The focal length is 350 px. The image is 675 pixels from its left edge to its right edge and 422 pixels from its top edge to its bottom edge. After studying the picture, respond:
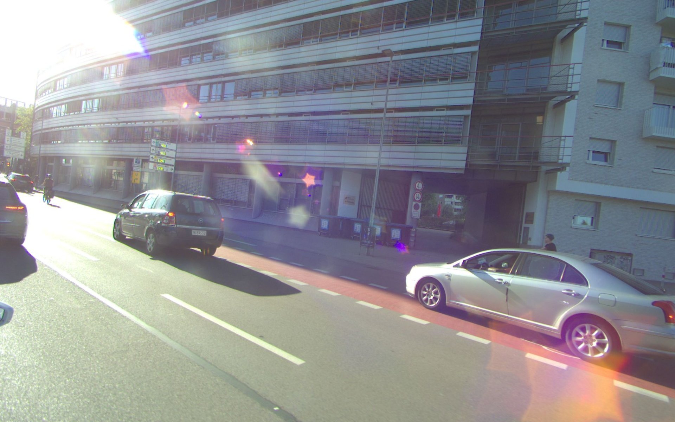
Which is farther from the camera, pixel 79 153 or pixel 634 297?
pixel 79 153

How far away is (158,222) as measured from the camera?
866 centimetres

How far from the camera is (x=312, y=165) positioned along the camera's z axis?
2307 cm

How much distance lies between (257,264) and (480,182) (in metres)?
15.9

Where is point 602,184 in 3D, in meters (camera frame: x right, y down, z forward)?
(13.00, -1.73, 17.10)

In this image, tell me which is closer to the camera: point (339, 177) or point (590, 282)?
point (590, 282)

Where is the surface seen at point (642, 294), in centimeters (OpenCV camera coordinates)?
(417, 98, 477)

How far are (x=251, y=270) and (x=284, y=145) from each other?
1665 cm

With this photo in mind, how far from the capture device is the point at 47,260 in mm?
6863

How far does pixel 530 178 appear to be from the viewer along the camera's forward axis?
18330 millimetres

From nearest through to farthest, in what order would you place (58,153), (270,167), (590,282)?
(590,282) → (270,167) → (58,153)

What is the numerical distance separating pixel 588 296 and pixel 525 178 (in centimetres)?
1506

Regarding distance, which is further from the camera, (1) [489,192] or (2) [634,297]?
(1) [489,192]

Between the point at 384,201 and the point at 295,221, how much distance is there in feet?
22.0

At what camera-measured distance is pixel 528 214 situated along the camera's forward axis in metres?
18.7

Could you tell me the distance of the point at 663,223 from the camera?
18.0 meters

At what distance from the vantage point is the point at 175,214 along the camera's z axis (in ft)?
27.7

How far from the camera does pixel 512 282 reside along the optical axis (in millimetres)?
5889

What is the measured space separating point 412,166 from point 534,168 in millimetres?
6283

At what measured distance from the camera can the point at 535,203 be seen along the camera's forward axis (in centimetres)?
1812

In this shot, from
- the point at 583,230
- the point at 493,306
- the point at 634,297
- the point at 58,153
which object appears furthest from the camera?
the point at 58,153

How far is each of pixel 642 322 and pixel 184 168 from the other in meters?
33.1

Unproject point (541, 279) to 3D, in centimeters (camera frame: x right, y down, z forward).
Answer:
(344, 96, 591)
